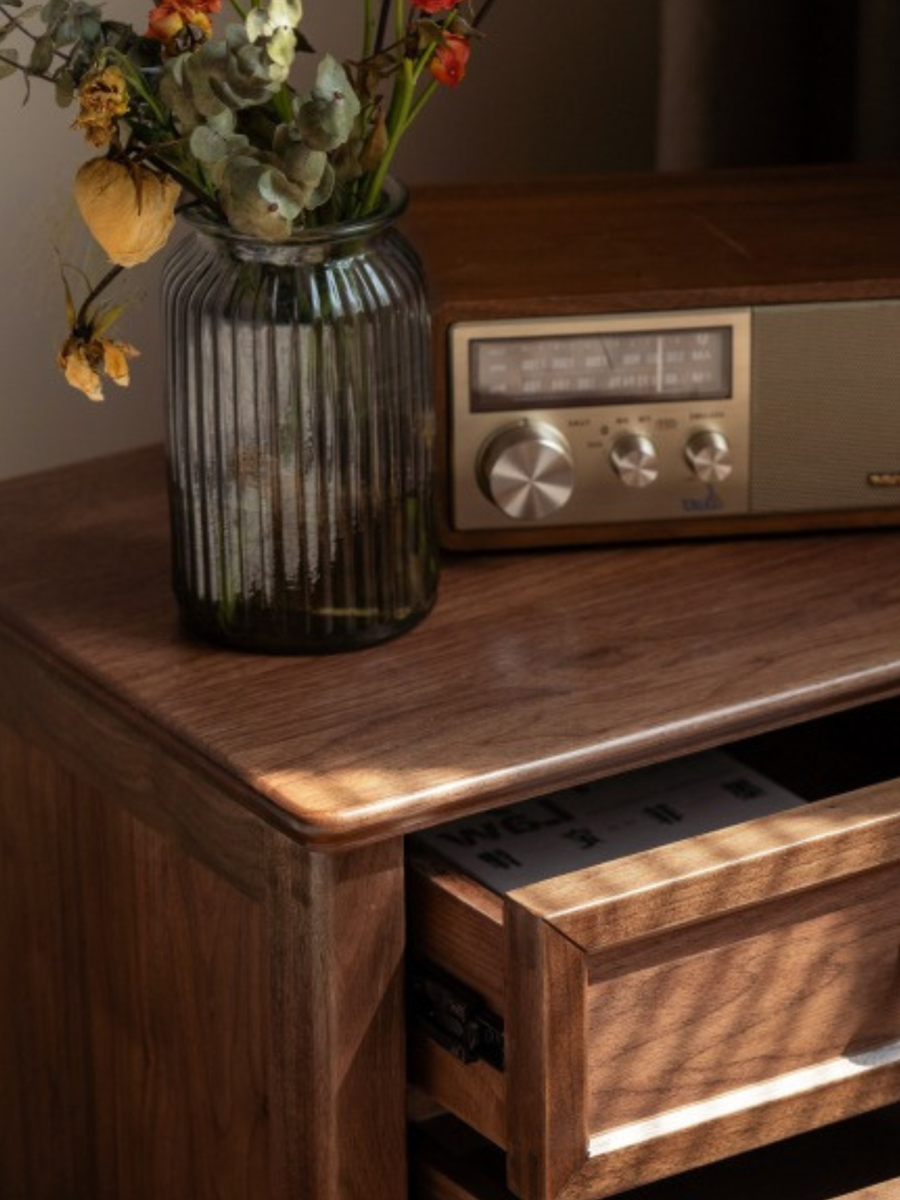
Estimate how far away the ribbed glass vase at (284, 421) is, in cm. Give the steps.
Edge pixels: (304, 232), (316, 653)
True size ≈ 18.0 cm
Size in the image = √((316 - 304)² + (653 - 232)²) = 421 px
Focal length ≈ 5360 px
Distance from the camera = focal length × true size / size in the image = 5360 × 18.0 / 421 = 229.2 cm
